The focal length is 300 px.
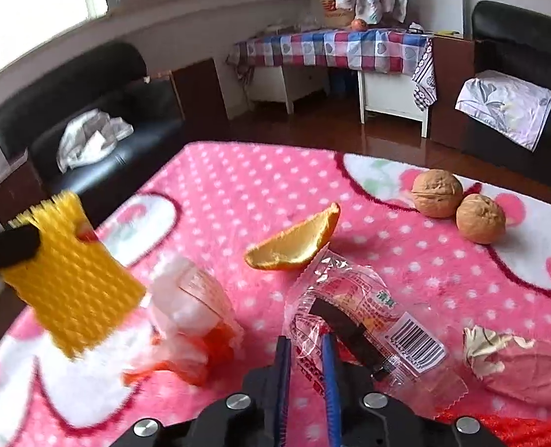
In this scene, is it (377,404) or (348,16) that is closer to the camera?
(377,404)

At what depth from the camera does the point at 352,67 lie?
4.413 feet

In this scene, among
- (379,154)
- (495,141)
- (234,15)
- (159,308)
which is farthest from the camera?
(234,15)

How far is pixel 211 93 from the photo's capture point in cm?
104.8

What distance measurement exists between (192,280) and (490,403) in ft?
0.543

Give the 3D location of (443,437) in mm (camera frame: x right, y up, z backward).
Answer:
(44, -55, -55)

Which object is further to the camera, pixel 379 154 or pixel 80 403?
pixel 379 154

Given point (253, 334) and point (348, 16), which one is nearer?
point (253, 334)

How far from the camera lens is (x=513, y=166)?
0.983 metres

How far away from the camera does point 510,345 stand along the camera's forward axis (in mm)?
101

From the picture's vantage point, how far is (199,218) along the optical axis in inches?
10.23

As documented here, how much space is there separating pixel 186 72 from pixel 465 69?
106.2cm

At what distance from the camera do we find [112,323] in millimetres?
119

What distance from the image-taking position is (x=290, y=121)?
1.800m

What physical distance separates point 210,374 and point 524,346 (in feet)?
0.533

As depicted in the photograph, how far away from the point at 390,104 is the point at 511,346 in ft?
5.015

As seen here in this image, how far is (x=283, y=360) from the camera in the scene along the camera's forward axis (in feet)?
0.315

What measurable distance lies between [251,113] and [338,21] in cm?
88.9

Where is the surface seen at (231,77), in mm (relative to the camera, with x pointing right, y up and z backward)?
(-308, 993, -1869)

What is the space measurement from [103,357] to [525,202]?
337 mm

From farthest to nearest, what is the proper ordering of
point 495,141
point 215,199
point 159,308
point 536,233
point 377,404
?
point 495,141, point 215,199, point 536,233, point 159,308, point 377,404

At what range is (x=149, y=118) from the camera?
115.3 cm

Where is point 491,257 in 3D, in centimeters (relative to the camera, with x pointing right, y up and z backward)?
(14.4, -1.8, -16.5)
